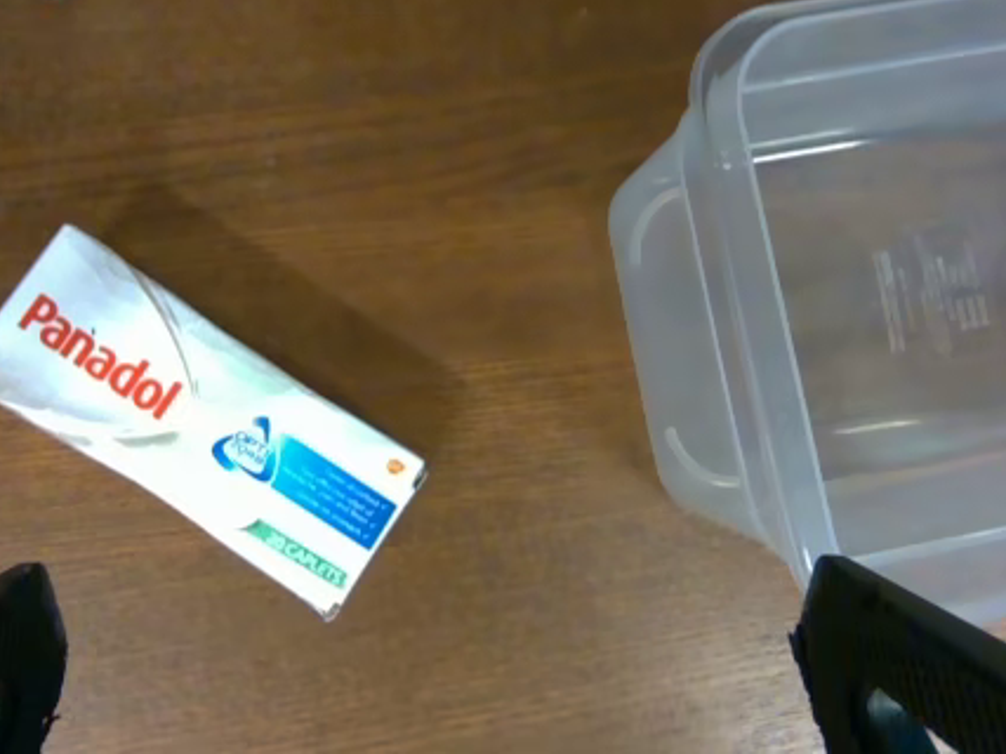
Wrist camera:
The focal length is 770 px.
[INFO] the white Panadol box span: 12.0 cm
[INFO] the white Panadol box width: 4.5 cm
